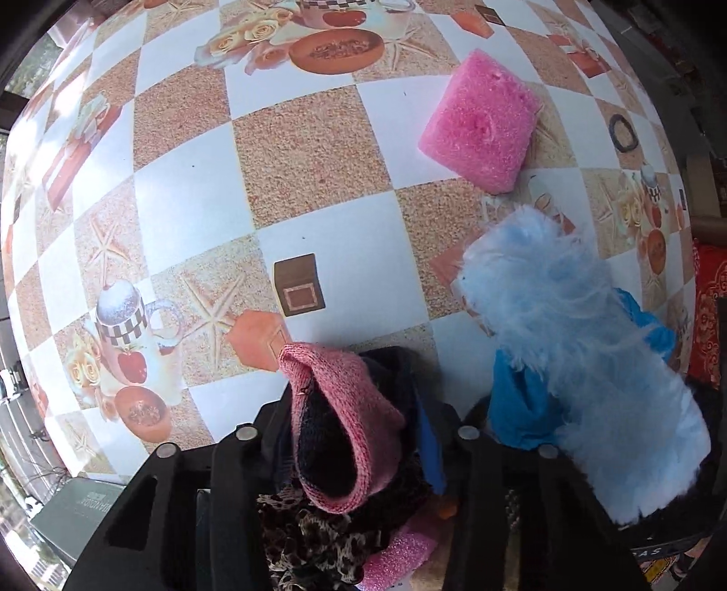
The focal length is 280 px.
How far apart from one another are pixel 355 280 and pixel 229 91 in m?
0.125

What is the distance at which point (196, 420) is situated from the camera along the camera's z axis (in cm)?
13.1

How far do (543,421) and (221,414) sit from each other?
0.491ft

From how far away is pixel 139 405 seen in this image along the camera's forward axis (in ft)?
0.420

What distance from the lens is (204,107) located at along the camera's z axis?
0.104 metres

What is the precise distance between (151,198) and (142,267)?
1.46 inches

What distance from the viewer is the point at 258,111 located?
0.108 meters

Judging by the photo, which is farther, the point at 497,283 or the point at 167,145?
the point at 167,145

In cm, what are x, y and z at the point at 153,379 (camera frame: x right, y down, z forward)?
(-11.7, 4.0, 12.6)

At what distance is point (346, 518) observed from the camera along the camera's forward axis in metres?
0.090

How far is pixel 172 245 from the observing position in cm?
11.6

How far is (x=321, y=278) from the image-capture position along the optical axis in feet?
0.404

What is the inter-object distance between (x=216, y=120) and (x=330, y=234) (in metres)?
0.090

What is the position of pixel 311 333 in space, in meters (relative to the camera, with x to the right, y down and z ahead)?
(-0.021, 0.011, 0.127)

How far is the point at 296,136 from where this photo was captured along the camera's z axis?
0.366 ft

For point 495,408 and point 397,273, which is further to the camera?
point 397,273

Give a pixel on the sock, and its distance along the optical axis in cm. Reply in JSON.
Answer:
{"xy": [336, 436], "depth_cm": 9.7}

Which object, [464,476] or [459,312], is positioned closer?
[464,476]
